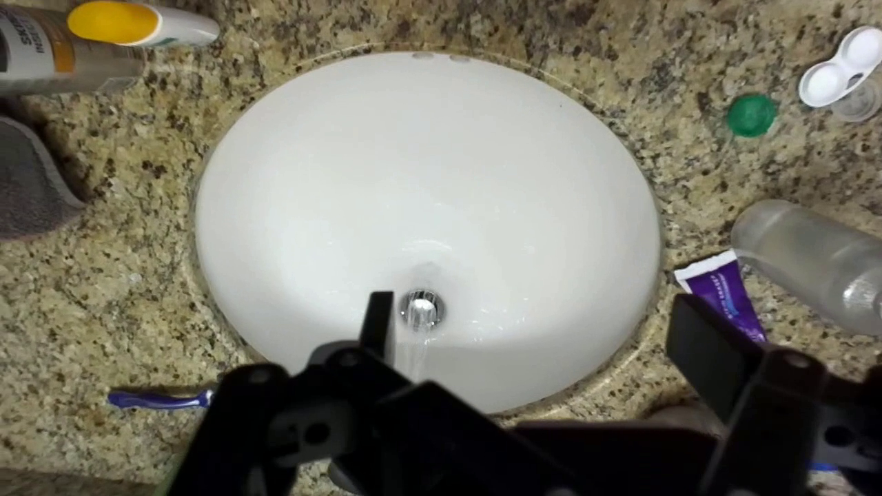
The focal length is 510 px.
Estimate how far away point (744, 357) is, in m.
0.12
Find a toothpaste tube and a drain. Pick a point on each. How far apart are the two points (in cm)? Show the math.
Toothpaste tube: at (708, 277), depth ≈ 42.3 cm
Drain: at (421, 307), depth ≈ 46.5 cm
Difference across the image ≈ 24.4 cm
Depth difference = 46.5 - 42.3 = 4.2 cm
Total distance = √(difference across the image² + depth difference²) = √(24.4² + 4.2²) = 24.8 cm
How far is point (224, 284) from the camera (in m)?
0.47
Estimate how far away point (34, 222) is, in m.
0.41
